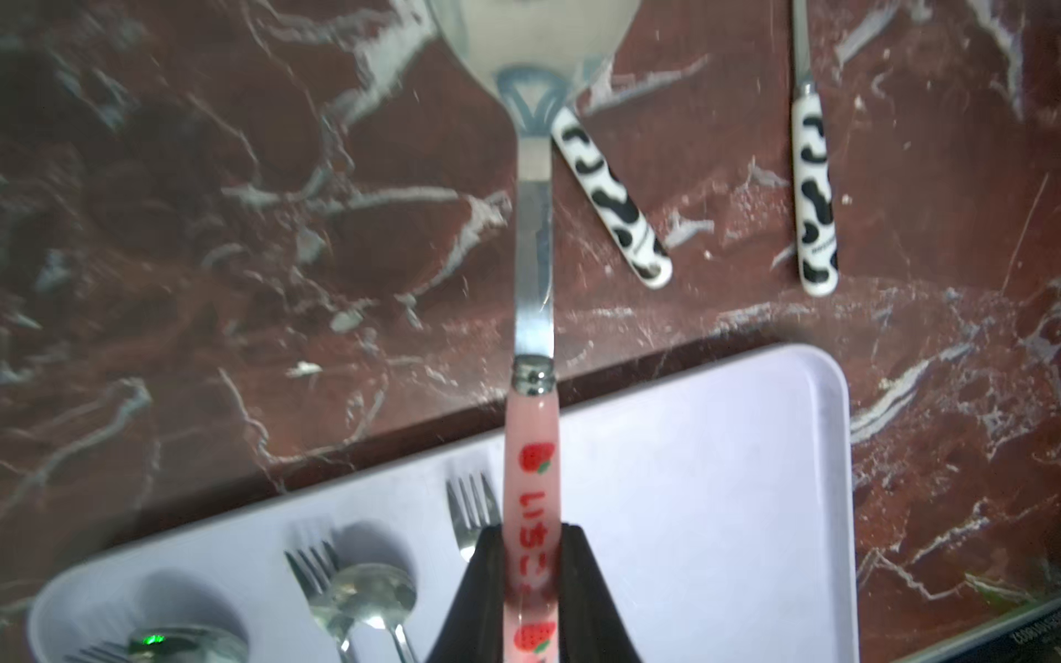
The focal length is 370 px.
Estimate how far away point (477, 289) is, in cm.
16.5
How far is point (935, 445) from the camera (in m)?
0.220
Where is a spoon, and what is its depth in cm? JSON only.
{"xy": [373, 590], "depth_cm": 16.3}
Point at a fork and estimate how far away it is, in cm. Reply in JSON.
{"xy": [315, 569], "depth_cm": 17.6}
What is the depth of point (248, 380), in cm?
15.9
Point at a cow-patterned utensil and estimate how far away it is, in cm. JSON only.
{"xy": [812, 191], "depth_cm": 16.7}
